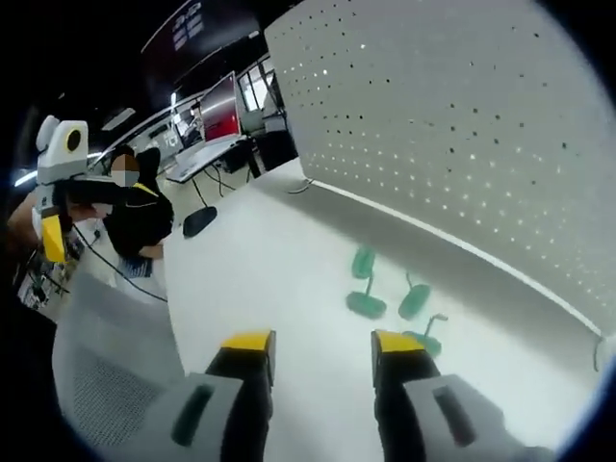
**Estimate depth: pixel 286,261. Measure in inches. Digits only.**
11.3

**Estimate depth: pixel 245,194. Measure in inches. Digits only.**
19.5

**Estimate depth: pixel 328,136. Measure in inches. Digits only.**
12.5

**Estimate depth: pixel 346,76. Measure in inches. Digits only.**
8.4

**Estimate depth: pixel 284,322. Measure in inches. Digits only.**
8.4

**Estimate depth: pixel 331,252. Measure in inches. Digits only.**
11.1

